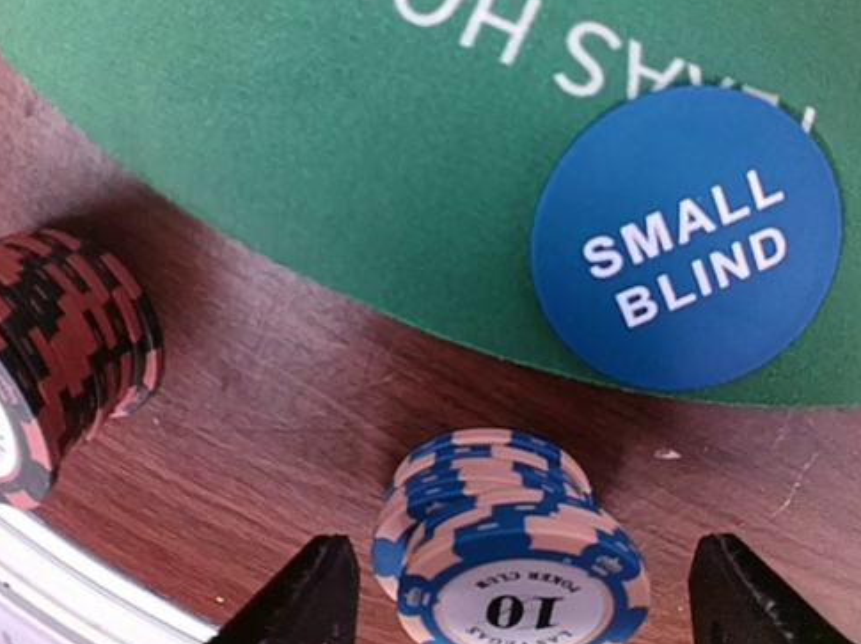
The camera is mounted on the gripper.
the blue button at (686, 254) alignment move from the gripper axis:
right by 0.023 m, then up by 0.052 m
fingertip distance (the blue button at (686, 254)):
0.059 m
